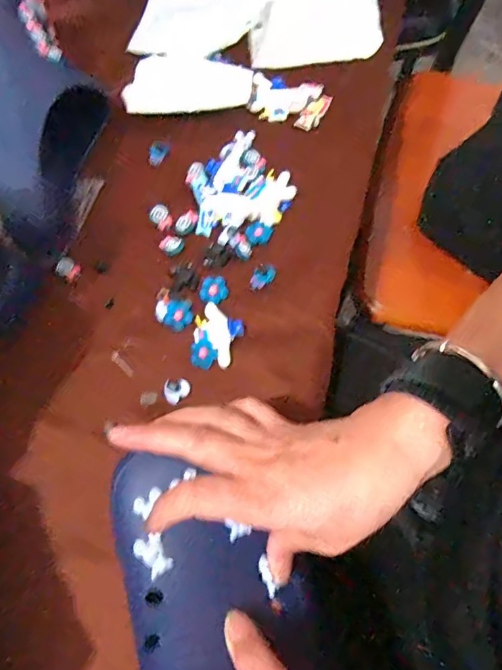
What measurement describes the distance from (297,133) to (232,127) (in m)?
0.068

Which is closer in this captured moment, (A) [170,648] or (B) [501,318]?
(A) [170,648]

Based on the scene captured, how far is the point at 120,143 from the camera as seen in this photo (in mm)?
498

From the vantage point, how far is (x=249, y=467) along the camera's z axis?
281 mm

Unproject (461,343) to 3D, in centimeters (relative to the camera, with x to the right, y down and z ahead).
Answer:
(13.6, 0.6, 31.6)

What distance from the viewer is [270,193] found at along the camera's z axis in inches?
18.74

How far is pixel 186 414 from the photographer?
30.9cm

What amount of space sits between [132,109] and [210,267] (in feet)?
0.644

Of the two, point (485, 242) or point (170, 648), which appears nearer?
point (170, 648)

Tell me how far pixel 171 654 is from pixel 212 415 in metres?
0.137

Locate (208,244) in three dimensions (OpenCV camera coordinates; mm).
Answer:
(-40, -85, 463)

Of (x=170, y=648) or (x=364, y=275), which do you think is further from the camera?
(x=364, y=275)

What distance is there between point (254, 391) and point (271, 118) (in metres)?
0.295

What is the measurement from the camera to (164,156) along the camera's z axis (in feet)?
1.667

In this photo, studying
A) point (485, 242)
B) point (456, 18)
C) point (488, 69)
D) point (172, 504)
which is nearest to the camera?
point (172, 504)

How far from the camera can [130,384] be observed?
423 mm

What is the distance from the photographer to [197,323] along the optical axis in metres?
0.438

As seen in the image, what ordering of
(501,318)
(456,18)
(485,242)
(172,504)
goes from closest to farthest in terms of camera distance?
1. (172,504)
2. (501,318)
3. (485,242)
4. (456,18)

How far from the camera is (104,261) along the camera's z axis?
46.1 cm

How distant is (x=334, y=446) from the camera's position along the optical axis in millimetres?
277

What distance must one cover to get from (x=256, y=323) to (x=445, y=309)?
1.020 ft

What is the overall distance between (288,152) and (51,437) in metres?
0.351

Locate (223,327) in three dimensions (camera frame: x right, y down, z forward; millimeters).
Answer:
(-24, -7, 428)
